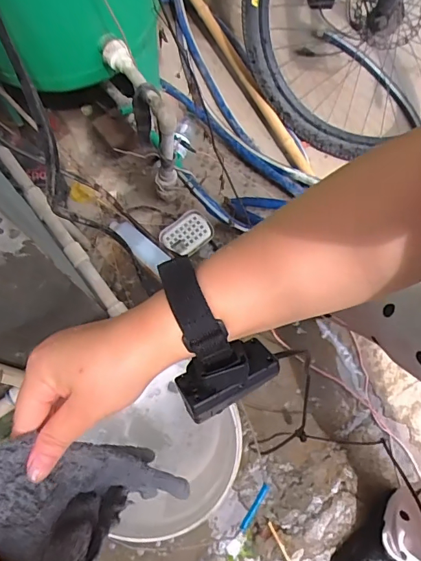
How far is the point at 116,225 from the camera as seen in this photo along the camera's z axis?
3.552ft

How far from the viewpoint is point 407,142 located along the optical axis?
10.31 inches

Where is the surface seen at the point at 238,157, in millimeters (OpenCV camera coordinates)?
(75, -334, 1221)

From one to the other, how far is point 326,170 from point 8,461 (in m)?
1.082

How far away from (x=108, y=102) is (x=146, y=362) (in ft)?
3.623

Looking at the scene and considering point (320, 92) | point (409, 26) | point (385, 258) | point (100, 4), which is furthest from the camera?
point (320, 92)

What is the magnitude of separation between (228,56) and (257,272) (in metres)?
1.221

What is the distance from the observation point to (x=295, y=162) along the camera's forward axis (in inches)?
46.58

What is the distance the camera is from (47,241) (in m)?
0.805

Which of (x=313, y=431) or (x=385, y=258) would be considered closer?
(x=385, y=258)

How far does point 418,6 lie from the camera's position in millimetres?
990

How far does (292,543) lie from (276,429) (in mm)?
257

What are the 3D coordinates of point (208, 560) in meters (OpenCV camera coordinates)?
(-0.004, 0.619, 0.997)

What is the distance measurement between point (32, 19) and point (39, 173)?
315 mm

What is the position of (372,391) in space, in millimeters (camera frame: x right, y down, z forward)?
(381, 262, 1063)

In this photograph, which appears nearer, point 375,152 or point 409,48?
point 375,152

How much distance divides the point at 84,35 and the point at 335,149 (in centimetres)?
68.5

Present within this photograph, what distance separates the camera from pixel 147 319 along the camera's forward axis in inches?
11.16

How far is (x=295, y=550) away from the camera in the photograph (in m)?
1.015

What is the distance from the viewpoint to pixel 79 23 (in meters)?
0.868

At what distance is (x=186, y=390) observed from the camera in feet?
1.028

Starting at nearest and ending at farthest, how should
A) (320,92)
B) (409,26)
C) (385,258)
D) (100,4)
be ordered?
(385,258) < (100,4) < (409,26) < (320,92)
